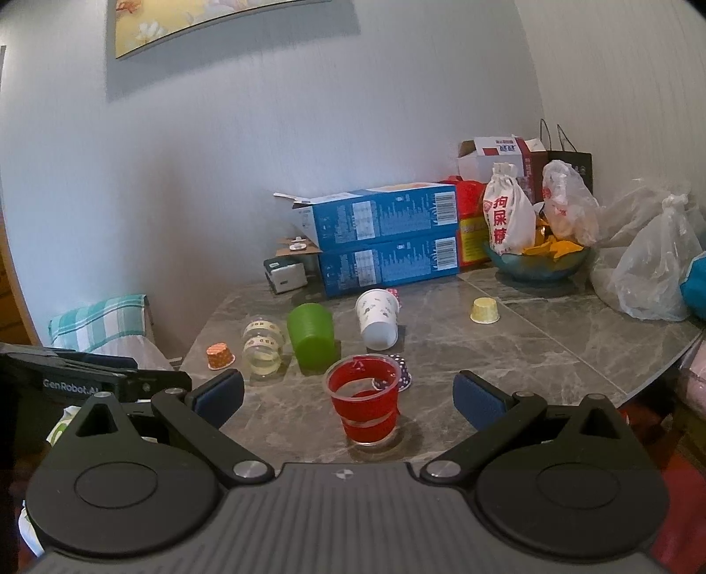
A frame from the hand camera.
**Question:** Does the red plastic cup located at (369, 411) miss out on being the more distant of it and the white cup located at (376, 307) from the lens?
**Answer:** Yes

**Question:** Sliding a ruler held flat across the picture from its top edge downward, which of the red plastic cup located at (369, 411) or the green cup located at (309, 323) does the ruler reach first?
**Answer:** The green cup

**Question:** If two balls were rolled at equal speed straight from the camera, one to the green cup located at (309, 323) and one to the red plastic cup located at (369, 411), which object would be hit later, the green cup located at (309, 323) or the red plastic cup located at (369, 411)?
**Answer:** The green cup

